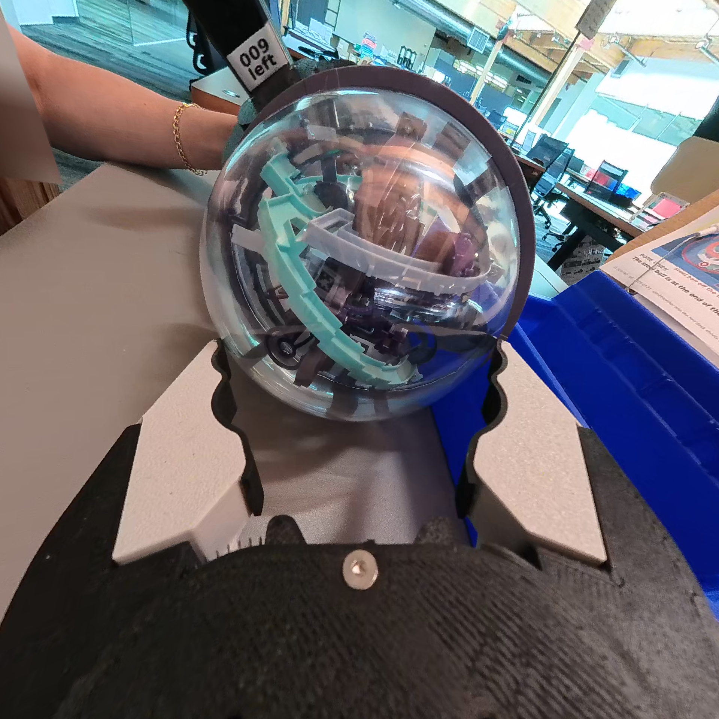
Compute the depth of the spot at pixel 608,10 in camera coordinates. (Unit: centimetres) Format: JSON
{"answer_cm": 225}
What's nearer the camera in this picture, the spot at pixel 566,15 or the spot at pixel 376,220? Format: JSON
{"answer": "spot at pixel 376,220"}
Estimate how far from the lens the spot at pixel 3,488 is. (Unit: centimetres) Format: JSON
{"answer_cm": 13}
